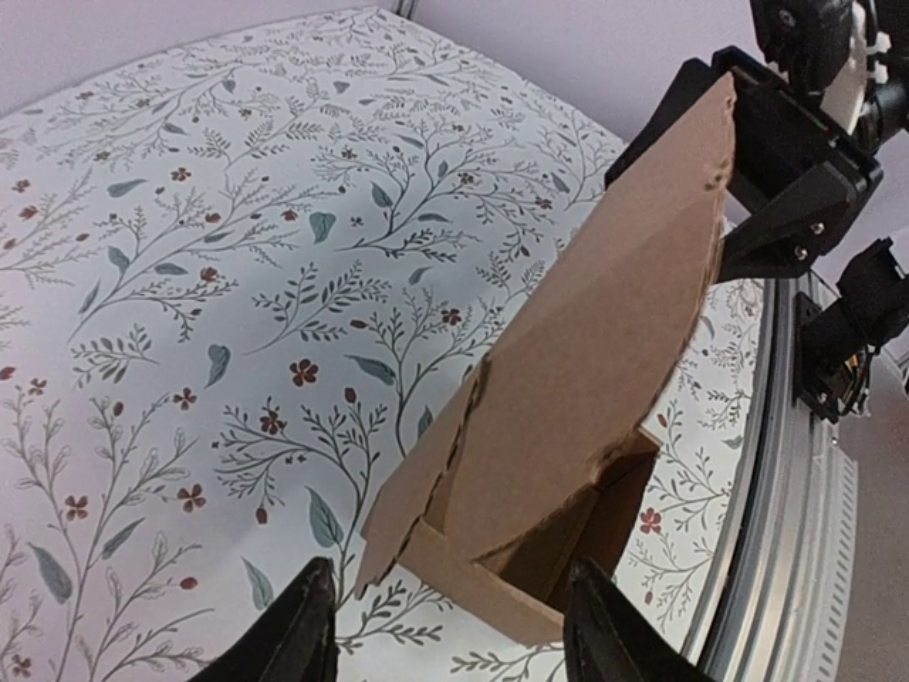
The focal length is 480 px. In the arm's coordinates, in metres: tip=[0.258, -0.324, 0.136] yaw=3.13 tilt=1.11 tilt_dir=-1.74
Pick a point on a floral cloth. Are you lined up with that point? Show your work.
Floral cloth: pixel (273, 230)
Going straight down, the gripper lands at: (362, 618)
Offset right in the picture ≈ -0.089 m
Offset up in the picture ≈ 0.235 m
Picture right, in the arm's axes = (cos(yaw), sin(yaw)) = (cos(3.13), sin(3.13)) = (-1.000, 0.012)
Picture up, in the arm's axes = (-sin(yaw), cos(yaw)) = (-0.012, -1.000)
Move = offset right * picture right + offset up * picture up = -0.089 * (-1.000, 0.012) + 0.235 * (-0.012, -1.000) = (0.086, -0.236) m
Goal = tip + move = (0.258, -0.324) + (0.086, -0.236) = (0.344, -0.560) m
Distance to move = sqrt(0.086^2 + (-0.236)^2) = 0.251 m
Lined up (within 0.02 m)? 0.251 >= 0.02, so no
